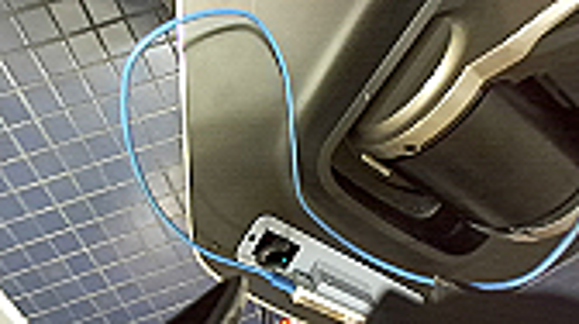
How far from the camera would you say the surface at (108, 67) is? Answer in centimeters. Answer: 53.3
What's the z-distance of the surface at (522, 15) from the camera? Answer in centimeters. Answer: 16.9
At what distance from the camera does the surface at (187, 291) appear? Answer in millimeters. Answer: 716
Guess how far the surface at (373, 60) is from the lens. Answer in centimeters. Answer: 24.1
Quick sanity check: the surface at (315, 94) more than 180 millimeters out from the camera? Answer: Yep
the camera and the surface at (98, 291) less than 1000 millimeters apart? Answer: Yep
